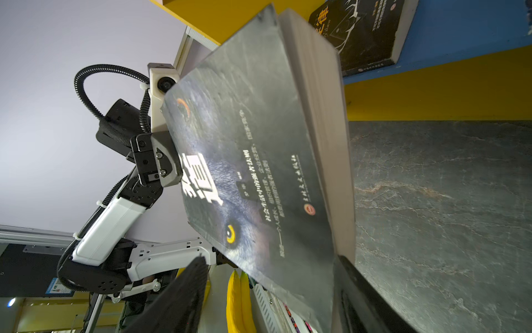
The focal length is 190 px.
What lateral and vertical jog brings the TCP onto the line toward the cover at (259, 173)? 4 mm to the left / 31 mm up.
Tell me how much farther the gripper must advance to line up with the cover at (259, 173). 35 mm.
